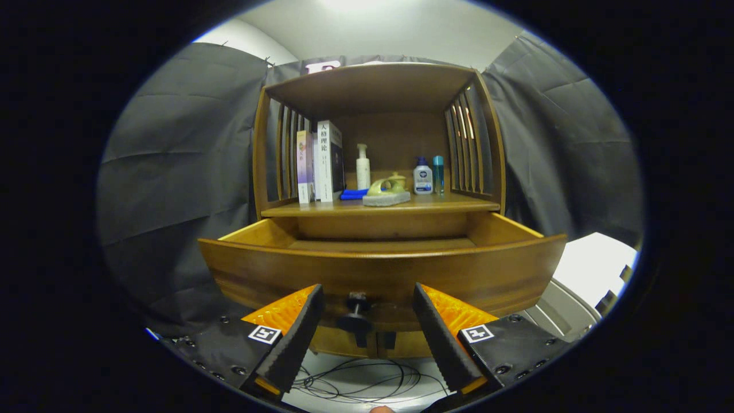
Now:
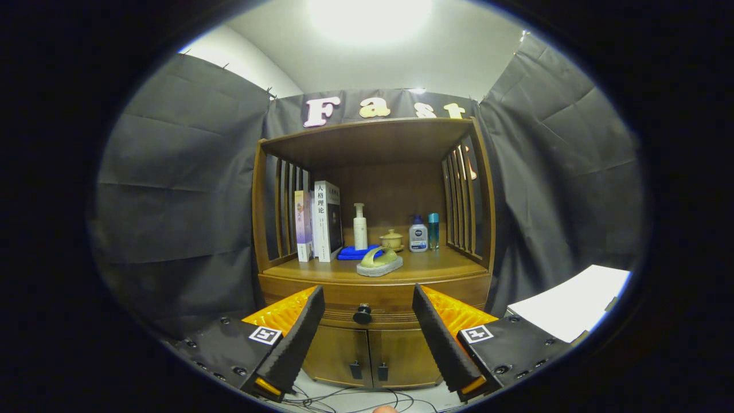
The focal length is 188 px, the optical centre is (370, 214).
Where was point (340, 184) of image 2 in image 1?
[342, 130]
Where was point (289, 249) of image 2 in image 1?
[289, 192]
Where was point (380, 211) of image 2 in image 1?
[383, 158]
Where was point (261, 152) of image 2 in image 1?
[265, 97]
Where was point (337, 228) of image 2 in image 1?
[339, 171]
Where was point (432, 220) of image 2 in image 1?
[437, 163]
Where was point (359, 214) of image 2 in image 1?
[362, 155]
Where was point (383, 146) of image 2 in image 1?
[387, 90]
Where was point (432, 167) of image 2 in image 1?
[435, 117]
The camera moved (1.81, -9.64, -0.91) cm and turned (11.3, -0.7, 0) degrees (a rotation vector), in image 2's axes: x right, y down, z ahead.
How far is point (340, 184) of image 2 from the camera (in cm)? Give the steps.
Same point in image 1: (342, 130)
Lens distortion: too large to triangulate
Estimated depth ≈ 74.0 cm
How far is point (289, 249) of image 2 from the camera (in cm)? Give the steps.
Same point in image 1: (289, 192)
Lens distortion: too large to triangulate
Estimated depth ≈ 54.9 cm
